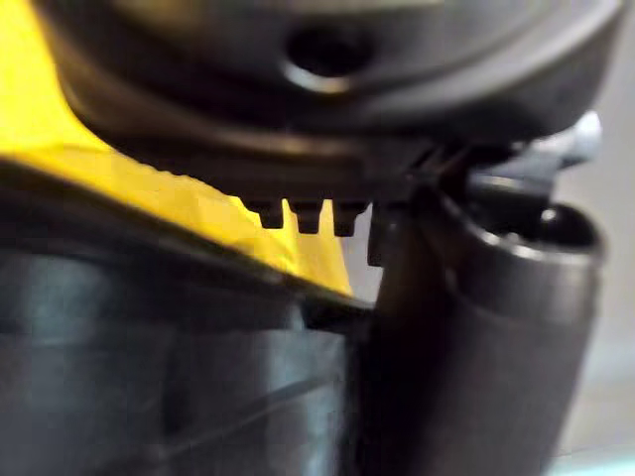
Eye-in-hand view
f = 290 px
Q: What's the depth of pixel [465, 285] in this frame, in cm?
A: Approximately 4.9 cm.
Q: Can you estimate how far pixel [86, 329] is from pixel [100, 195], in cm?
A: About 2.9 cm apart.
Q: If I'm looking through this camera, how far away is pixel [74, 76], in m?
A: Maybe 0.043 m.
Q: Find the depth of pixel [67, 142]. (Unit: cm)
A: Close to 9.3 cm.
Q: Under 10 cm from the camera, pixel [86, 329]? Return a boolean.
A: True
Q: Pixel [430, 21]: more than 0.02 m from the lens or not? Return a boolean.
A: True
